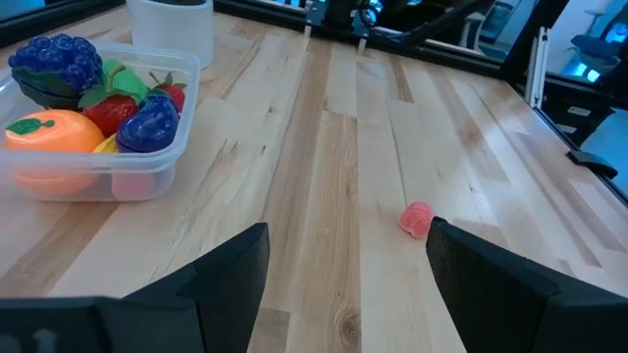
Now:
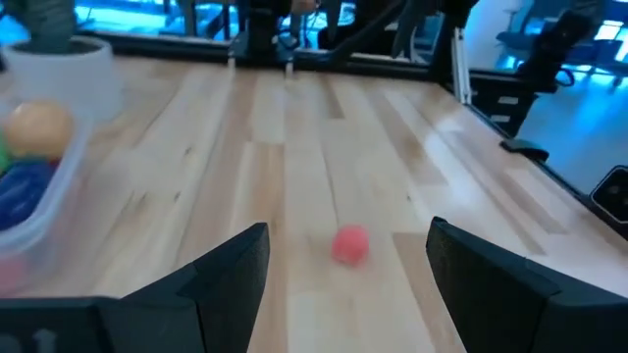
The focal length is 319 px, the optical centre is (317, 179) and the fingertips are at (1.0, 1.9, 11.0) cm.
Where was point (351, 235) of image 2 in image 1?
[419, 211]
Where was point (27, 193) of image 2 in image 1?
[163, 123]
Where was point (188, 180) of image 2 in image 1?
[272, 137]
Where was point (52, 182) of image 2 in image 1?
[181, 117]
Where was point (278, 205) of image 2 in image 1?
[352, 173]
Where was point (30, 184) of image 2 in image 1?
[164, 116]
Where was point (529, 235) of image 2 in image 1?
[586, 247]
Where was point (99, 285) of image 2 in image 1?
[204, 213]
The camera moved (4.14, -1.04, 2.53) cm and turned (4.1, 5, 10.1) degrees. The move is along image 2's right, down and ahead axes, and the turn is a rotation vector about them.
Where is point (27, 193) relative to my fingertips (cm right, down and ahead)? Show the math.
Same point in image 1: (163, 123)
Lens distortion: small
With the camera's turn undone = (163, 123) rotated by (-4.1, -5, -10.1) degrees = (123, 175)
Parallax in x = 123 - 27 = 96 px
Pixels from centre = 123 - 317 = -194 px
Depth = (focal length * move right - pixels from centre * move ahead) / parallax = (319 * 4.14 - (-194) * 2.53) / 96 = (1320.66 - (-490.82)) / 96 = 1811.48 / 96 = 18.9 cm
Right of the camera: about -17.4 cm
Down from the camera: about 0.8 cm
From the fingertips = (right, down, depth) - fingertips = (-17.4, 0.8, 18.9) - (1.0, 1.9, 11.0) = (-18.4, -1.1, 7.9) cm
Between the fingers? no
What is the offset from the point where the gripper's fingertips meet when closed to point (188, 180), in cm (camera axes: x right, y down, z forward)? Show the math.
Same point in image 1: (272, 137)
Lens distortion: small
With the camera's turn undone = (272, 137) rotated by (-4.1, -5, -10.1) degrees = (239, 171)
Parallax in x = 239 - 188 = 51 px
Pixels from centre = 239 - 317 = -78 px
Depth = (focal length * move right - pixels from centre * move ahead) / parallax = (319 * 4.14 - (-78) * 2.53) / 51 = (1320.66 - (-197.34)) / 51 = 1518 / 51 = 29.8 cm
Right of the camera = (x - centre x) * depth / focal length = (188 - 317) * 29.8 / 319 = -12.1 cm
Down from the camera = (y - centre y) * depth / focal length = (180 - 179) * 29.8 / 319 = 0.1 cm
From the fingertips = (right, down, depth) - fingertips = (-12.1, 0.1, 29.8) - (1.0, 1.9, 11.0) = (-13.1, -1.8, 18.8) cm
Between the fingers? no
